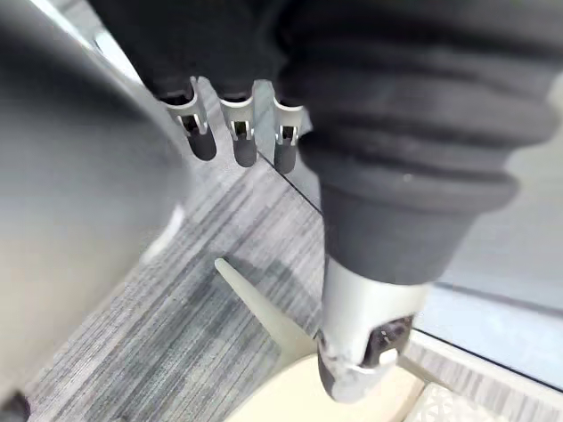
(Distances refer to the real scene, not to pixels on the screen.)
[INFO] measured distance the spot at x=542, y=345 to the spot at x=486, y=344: 3 in.
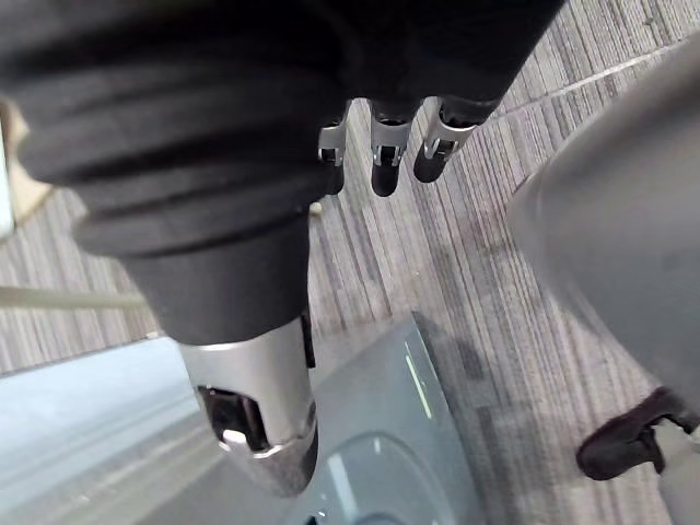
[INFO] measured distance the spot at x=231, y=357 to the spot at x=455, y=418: 25 in.
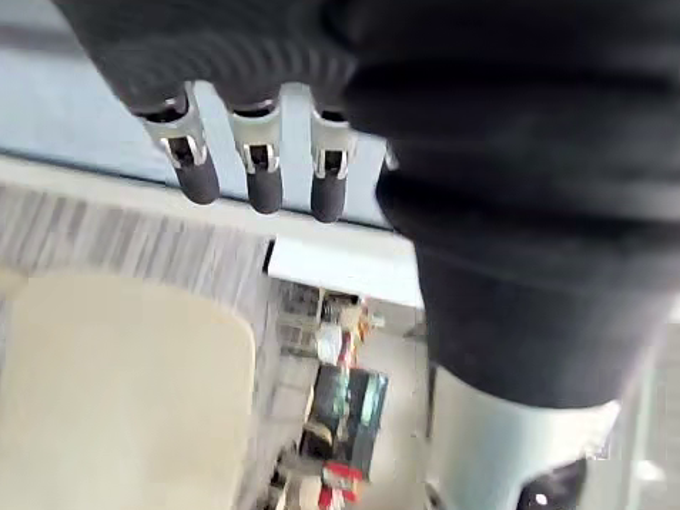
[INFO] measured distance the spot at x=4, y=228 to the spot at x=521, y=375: 45 in.
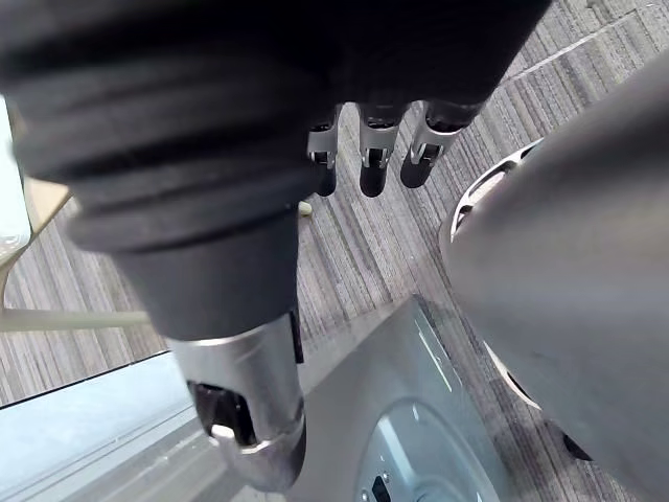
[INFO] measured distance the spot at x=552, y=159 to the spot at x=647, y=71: 1 in.
